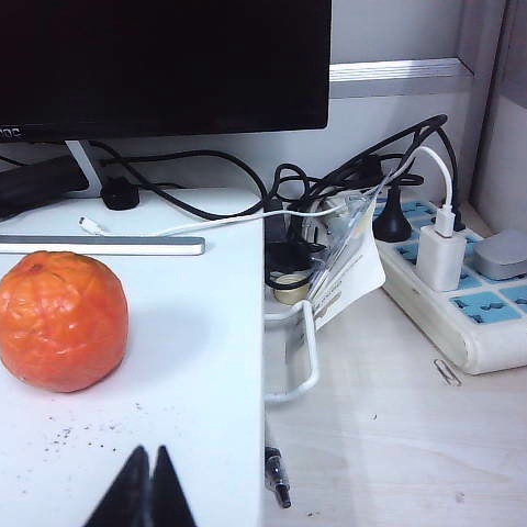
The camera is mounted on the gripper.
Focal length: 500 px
**Question:** gripper has to go right for the white power strip at <472, 298>? Reply YES or NO.
**Answer:** YES.

**Question:** Along the direction of approach, how far does the white power strip at <472, 298> lie ahead of the tips in inches? Round it.
**Answer:** 9 in.

